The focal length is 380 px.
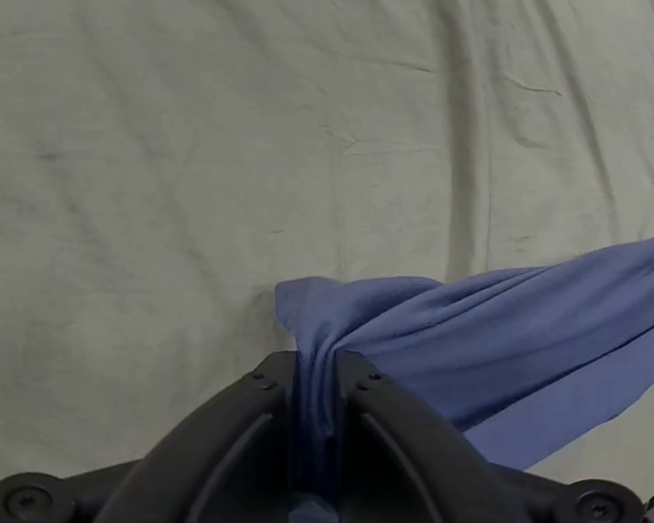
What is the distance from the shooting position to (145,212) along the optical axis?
165 mm

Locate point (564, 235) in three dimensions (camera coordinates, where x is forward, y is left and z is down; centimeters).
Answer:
(22.4, -15.8, -1.1)

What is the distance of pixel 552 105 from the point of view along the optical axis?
0.240 m

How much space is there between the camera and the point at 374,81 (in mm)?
203

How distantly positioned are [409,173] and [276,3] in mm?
134

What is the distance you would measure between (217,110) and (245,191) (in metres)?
0.047

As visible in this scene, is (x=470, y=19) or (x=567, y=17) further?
(x=567, y=17)

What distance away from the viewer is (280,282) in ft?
0.578

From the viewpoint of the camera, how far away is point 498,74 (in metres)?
0.229

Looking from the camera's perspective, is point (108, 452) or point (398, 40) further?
point (398, 40)

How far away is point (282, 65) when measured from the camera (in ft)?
0.626

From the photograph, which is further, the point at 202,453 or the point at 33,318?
the point at 33,318

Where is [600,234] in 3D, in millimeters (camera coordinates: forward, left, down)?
(233, -199, -11)

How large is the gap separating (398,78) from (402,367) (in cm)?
16.1

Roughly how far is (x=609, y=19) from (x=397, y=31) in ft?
1.058

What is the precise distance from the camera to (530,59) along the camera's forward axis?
242mm

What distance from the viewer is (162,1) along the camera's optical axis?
0.585 ft
